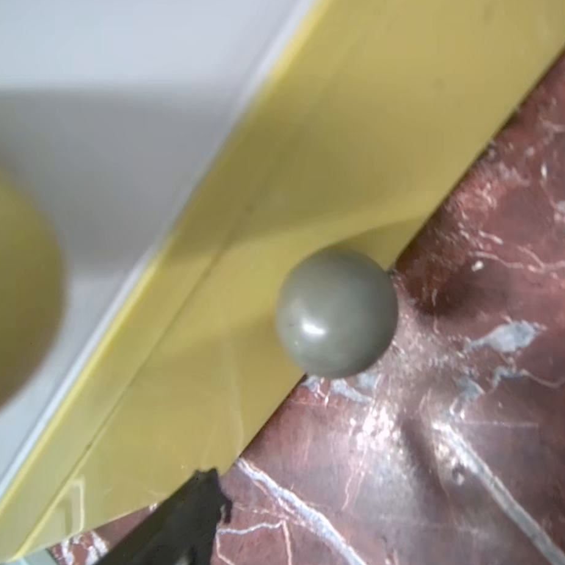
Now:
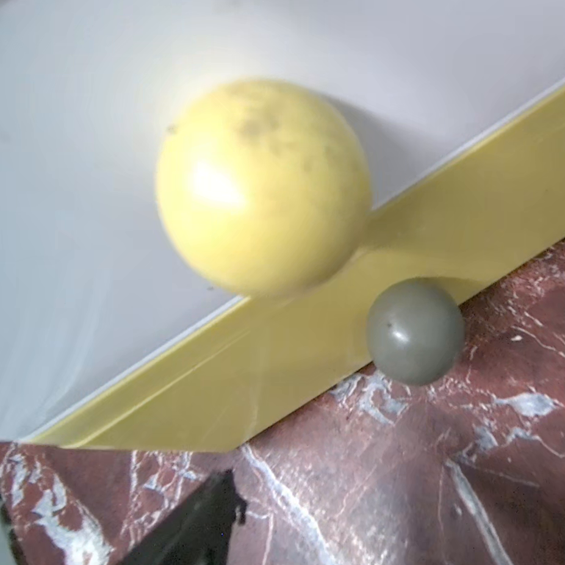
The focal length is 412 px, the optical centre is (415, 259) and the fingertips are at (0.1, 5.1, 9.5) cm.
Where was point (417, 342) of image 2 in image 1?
[335, 329]
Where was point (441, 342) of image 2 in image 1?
[366, 318]
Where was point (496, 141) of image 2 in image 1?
[312, 42]
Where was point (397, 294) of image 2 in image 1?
[298, 280]
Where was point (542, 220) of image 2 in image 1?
[458, 118]
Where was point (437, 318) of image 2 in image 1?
[353, 292]
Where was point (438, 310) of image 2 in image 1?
[352, 282]
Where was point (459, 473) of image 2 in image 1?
[451, 433]
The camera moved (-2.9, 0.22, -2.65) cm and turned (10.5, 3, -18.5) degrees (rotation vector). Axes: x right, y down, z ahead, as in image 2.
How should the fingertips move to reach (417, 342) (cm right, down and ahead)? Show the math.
Same point in image 1: (335, 329)
Lens distortion: small
Corrected for the turn = (335, 329) rotated by (-10.5, -3, 18.5) degrees = (277, 375)
Disparity in x = 277 − 417 = -140 px
Pixels from centre = 277 − 415 = -138 px
Depth = (focal length × move right − pixels from centre × move ahead) / disparity = (412 × (-2.9) − (-138) × (-2.65)) / (-140) = (-1194.8 − 365.7) / (-140) = -1560.5 / (-140) = 11.1 cm
Right of the camera = (x − centre x) × depth / focal length = (417 − 415) × 11.1 / 412 = 0.1 cm
Down from the camera = (y − centre y) × depth / focal length = (342 − 259) × 11.1 / 412 = 2.2 cm
Offset = (right, down, depth) − fingertips = (0.1, 2.2, 11.1) − (0.1, 5.1, 9.5) = (0.0, -2.9, 1.6) cm
Between the fingers? no
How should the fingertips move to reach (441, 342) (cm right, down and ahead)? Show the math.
Same point in image 1: (366, 318)
Lens distortion: small
Corrected for the turn = (366, 318) rotated by (-10.5, -3, 18.5) degrees = (312, 374)
Disparity in x = 312 − 441 = -129 px
Pixels from centre = 312 − 415 = -103 px
Depth = (focal length × move right − pixels from centre × move ahead) / disparity = (412 × (-2.9) − (-103) × (-2.65)) / (-129) = (-1194.8 − 272.95) / (-129) = -1467.75 / (-129) = 11.4 cm
Right of the camera ≈ 0.7 cm
Down from the camera ≈ 2.1 cm
Offset = (right, down, depth) − fingertips = (0.7, 2.1, 11.4) − (0.1, 5.1, 9.5) = (0.6, -3.0, 1.9) cm
Between the fingers? no
